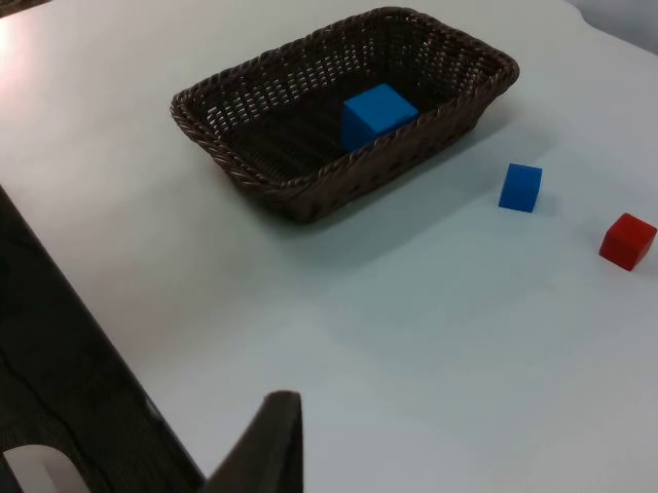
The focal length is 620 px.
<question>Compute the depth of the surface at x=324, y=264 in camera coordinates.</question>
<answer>Roughly 52.0cm from the viewpoint.</answer>
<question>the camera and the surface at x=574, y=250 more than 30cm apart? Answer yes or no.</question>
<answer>yes</answer>
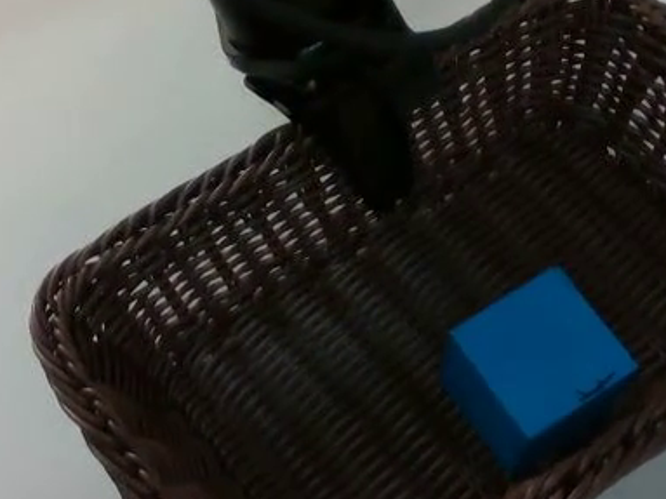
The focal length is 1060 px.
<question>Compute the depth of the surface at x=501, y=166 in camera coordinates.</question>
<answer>Roughly 49.1cm from the viewpoint.</answer>
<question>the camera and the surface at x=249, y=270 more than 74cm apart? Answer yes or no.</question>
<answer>no</answer>
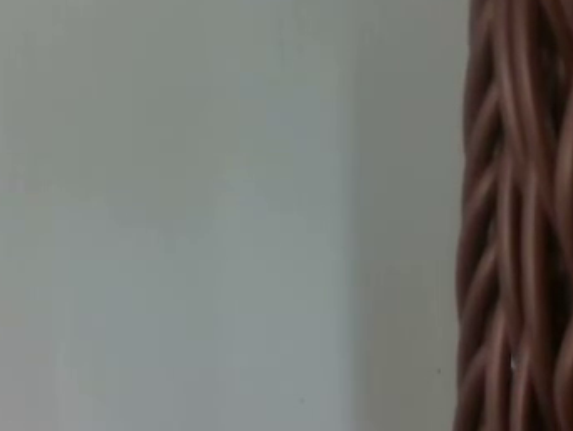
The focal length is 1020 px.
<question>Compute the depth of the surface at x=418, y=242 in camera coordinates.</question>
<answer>Roughly 25.9cm from the viewpoint.</answer>
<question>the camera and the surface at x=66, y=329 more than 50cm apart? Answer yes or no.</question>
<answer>no</answer>
